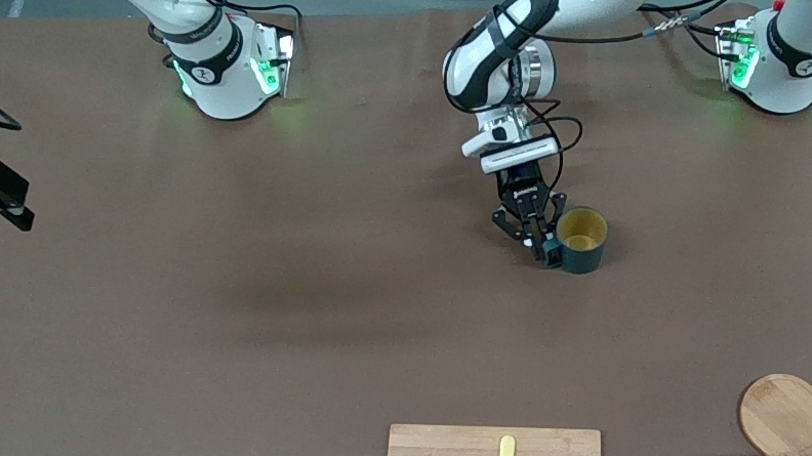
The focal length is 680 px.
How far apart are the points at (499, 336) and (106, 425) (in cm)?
65.0
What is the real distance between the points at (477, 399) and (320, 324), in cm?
29.8
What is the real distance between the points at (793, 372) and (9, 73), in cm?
158.0
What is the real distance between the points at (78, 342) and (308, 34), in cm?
72.5
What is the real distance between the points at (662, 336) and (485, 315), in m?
0.30
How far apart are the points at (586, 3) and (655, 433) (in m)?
0.63
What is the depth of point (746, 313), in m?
1.14
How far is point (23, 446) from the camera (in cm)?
108.0
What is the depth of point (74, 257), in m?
1.20
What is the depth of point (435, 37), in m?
1.34
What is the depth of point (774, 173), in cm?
122.9
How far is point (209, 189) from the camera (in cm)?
124.1
